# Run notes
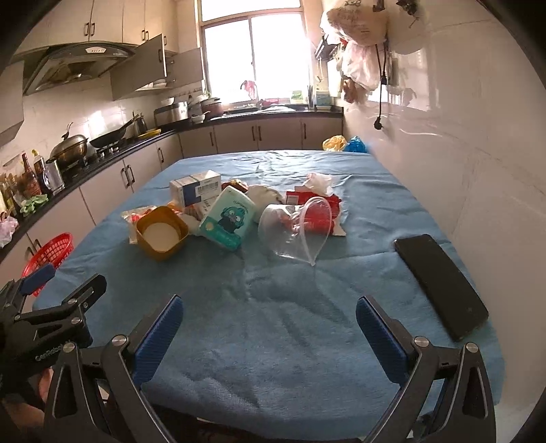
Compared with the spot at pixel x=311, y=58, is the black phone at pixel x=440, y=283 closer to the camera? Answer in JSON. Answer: {"result": true}
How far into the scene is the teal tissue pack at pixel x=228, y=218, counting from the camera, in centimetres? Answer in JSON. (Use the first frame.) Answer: {"result_cm": 26.7}
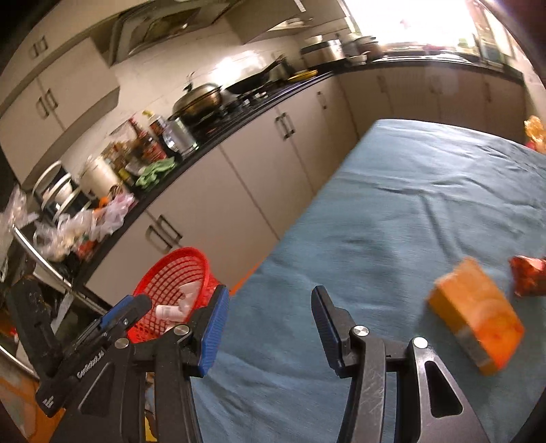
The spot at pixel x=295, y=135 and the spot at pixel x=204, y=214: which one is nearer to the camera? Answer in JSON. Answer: {"result": "spot at pixel x=204, y=214"}
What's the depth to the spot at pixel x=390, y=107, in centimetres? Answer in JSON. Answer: {"result_cm": 109.3}
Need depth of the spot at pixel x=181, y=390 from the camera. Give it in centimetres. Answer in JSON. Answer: {"result_cm": 4.7}
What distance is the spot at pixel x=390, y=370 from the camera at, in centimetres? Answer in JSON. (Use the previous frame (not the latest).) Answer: {"result_cm": 6.2}
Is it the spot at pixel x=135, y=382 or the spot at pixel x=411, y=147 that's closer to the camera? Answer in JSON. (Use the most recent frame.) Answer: {"result": "spot at pixel x=135, y=382"}
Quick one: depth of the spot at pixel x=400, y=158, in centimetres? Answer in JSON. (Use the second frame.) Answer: {"result_cm": 28.1}
